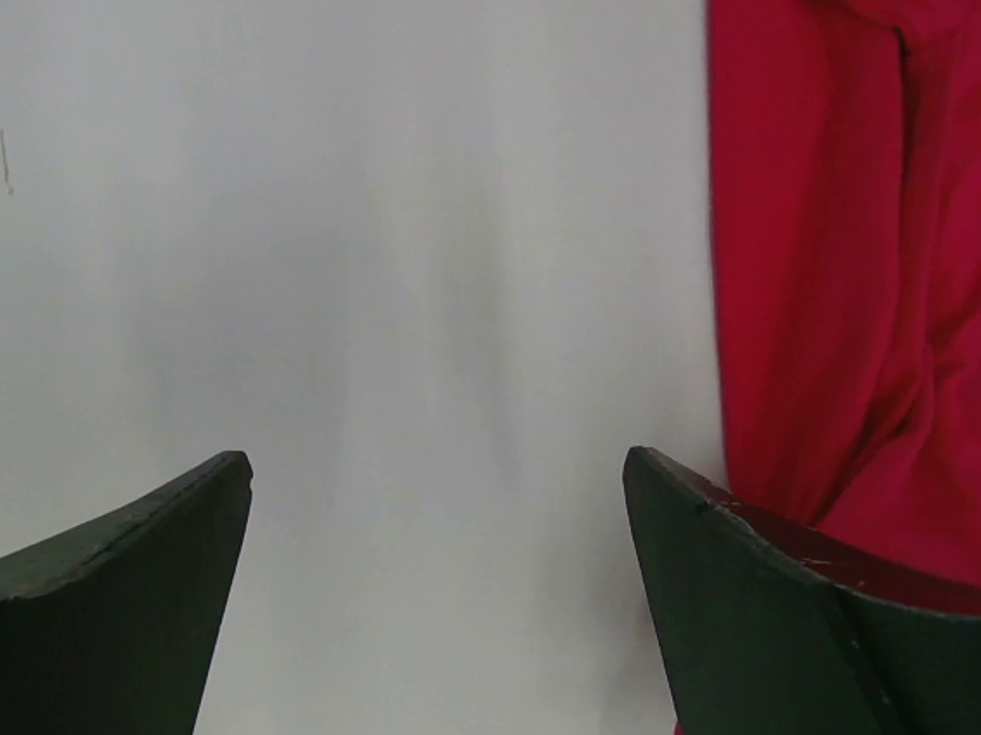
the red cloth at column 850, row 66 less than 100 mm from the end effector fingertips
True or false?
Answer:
False.
